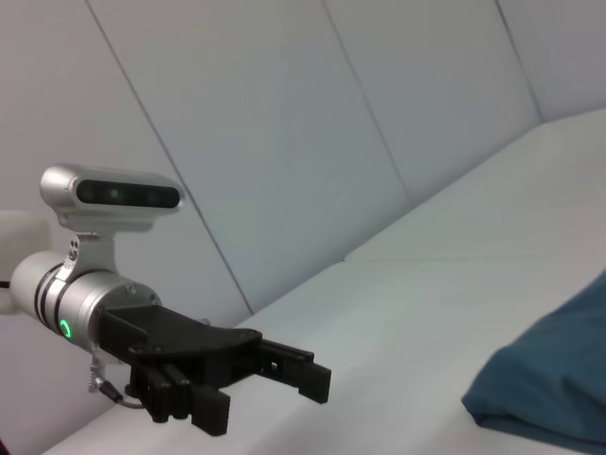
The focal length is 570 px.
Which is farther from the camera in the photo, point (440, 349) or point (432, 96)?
point (432, 96)

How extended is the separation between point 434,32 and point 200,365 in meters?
0.976

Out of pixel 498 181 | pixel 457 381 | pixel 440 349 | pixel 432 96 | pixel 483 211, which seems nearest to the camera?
pixel 457 381

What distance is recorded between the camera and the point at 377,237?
3.340ft

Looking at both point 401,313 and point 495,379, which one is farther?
point 401,313

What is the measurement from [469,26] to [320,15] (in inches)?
13.34

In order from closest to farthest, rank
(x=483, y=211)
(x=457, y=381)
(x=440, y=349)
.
1. (x=457, y=381)
2. (x=440, y=349)
3. (x=483, y=211)

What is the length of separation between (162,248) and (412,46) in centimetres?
62.3

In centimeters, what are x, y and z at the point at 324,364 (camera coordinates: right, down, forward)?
(1.7, 14.6, 62.2)

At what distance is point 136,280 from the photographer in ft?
2.937

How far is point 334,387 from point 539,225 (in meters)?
0.341

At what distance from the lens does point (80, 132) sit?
0.856 metres

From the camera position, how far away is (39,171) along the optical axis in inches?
32.65

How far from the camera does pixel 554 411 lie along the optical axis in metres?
0.355

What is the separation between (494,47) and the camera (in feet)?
3.978

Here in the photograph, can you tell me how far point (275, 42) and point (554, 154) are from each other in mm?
518

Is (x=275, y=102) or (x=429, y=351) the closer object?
(x=429, y=351)

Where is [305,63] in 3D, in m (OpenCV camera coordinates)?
(-0.006, -0.298, 1.030)

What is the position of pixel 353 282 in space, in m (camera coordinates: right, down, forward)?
(0.066, 0.078, 0.841)

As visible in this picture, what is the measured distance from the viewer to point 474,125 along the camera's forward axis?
119.4cm

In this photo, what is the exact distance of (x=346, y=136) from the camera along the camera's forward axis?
1.065 m

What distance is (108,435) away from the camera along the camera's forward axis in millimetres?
720

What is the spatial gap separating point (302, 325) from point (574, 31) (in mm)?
795
